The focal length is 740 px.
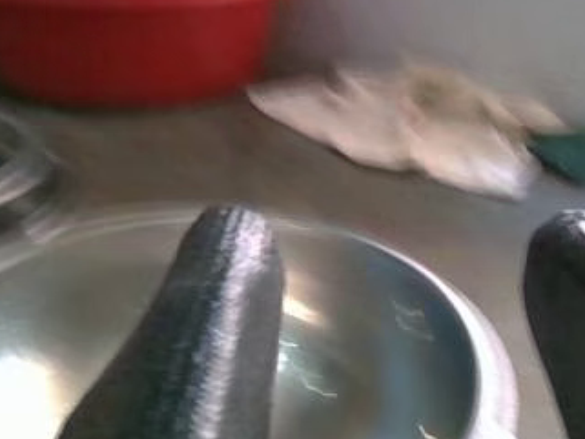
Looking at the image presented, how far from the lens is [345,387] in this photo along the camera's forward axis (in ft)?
0.690

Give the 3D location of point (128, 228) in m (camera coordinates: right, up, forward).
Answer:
(-0.050, -0.003, 0.230)

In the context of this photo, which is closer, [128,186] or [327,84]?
[128,186]

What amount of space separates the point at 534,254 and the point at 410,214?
12.05 inches

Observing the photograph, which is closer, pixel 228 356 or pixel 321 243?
pixel 228 356

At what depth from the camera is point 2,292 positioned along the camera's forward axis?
214 mm

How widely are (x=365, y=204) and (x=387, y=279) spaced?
197 mm

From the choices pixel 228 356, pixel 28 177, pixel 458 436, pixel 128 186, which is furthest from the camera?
pixel 128 186

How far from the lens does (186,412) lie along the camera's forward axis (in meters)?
0.061

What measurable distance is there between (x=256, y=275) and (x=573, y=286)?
0.036m

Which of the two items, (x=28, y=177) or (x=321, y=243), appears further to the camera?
(x=28, y=177)

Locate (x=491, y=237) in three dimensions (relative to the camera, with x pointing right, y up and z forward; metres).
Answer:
(0.103, -0.009, 0.380)

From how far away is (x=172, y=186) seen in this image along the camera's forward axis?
420mm

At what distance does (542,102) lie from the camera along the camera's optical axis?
54.6 cm

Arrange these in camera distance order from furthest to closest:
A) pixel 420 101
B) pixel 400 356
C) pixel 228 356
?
1. pixel 420 101
2. pixel 400 356
3. pixel 228 356

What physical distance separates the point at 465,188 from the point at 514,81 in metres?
0.182

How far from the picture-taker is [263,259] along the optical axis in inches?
3.39

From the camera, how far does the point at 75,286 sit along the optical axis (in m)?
0.223

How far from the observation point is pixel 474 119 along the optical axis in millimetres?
522

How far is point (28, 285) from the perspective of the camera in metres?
0.218

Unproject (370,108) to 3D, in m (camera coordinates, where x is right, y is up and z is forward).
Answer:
(0.059, 0.083, 0.544)

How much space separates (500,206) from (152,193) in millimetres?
194
